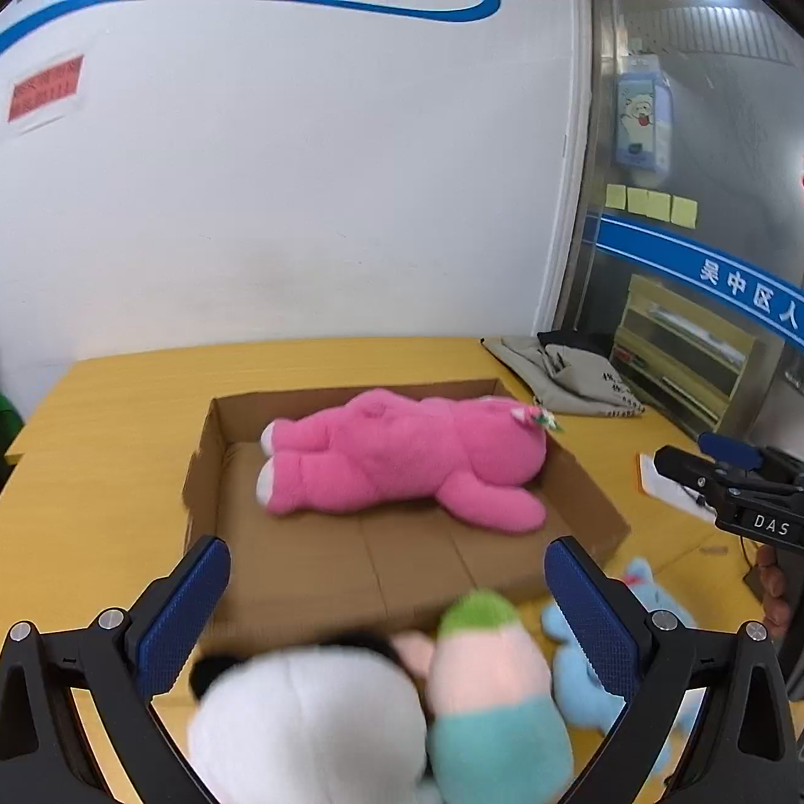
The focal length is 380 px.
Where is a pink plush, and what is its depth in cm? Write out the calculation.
Pixel: (470, 453)
Opposite edges: (262, 446), (541, 467)
Apparent size = sqrt((541 - 262)^2 + (467 - 446)^2) = 280 px
True size: about 35.7 cm
Distance = focal length * true size / apparent size = 380 * 35.7 / 280 = 48.5 cm
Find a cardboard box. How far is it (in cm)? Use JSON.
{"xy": [384, 568], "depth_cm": 38.4}
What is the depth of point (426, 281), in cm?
92.0
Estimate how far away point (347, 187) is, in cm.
73.2
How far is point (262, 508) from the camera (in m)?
0.433
